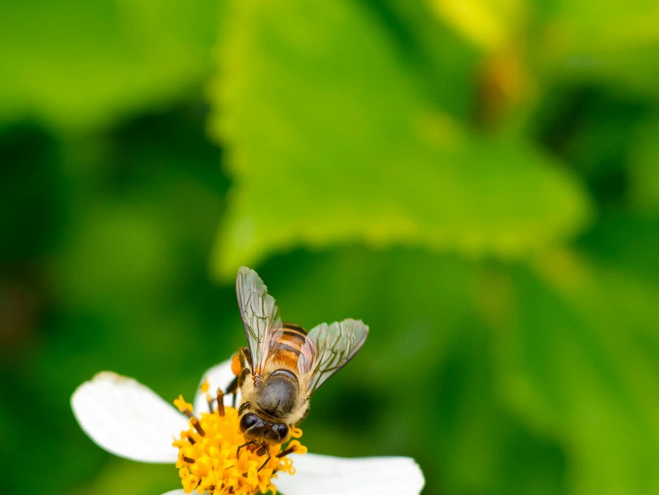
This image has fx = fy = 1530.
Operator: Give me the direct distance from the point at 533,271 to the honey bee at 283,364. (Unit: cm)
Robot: 5.3 cm
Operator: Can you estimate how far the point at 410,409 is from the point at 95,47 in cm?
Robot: 5.9 cm
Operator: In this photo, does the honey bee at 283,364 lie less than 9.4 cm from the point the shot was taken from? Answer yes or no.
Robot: no
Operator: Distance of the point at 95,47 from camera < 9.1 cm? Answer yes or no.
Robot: no
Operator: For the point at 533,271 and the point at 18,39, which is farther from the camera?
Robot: the point at 18,39
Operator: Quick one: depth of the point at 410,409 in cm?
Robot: 18.9 cm
